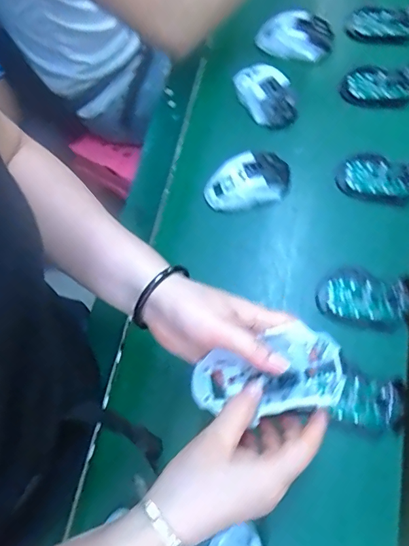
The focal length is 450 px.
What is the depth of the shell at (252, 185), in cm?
60.2
